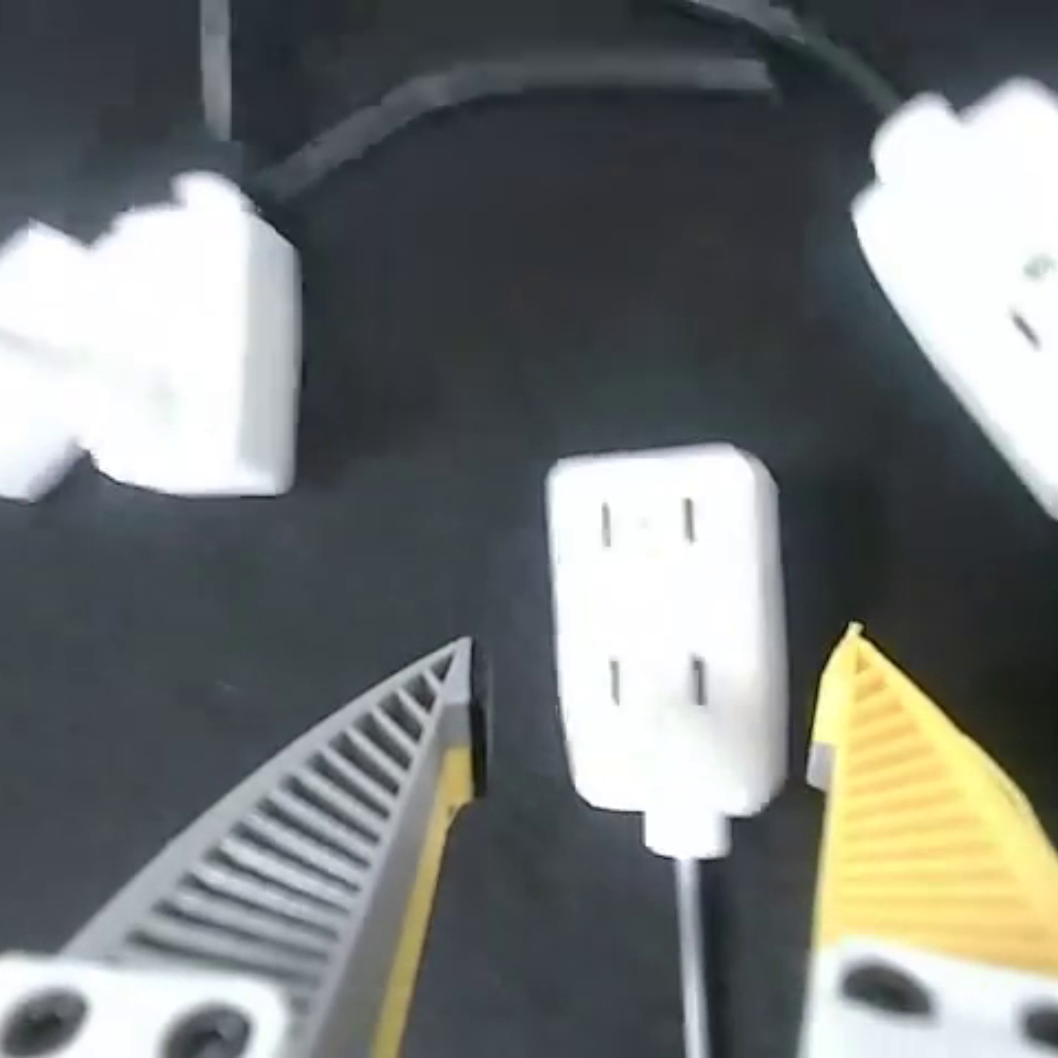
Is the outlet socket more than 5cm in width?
No

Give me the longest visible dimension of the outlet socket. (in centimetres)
~6.6cm

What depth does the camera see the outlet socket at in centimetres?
~13.4cm

